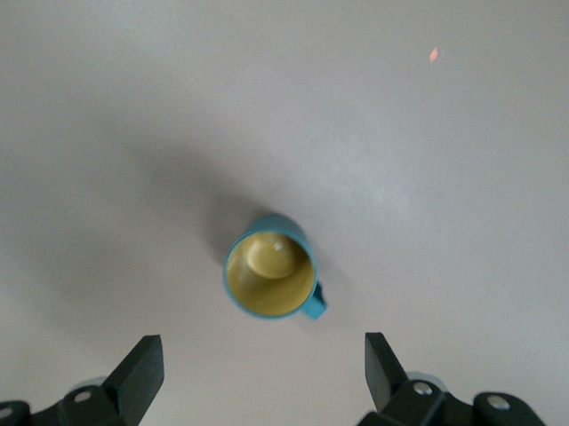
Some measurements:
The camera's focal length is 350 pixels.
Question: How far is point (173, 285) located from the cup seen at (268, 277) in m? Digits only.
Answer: 0.115

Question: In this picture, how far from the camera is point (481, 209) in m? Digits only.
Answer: 0.368

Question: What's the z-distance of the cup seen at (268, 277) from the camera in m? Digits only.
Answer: 0.364

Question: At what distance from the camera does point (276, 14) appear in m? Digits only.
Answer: 0.343

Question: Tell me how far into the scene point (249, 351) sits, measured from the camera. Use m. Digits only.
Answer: 0.403

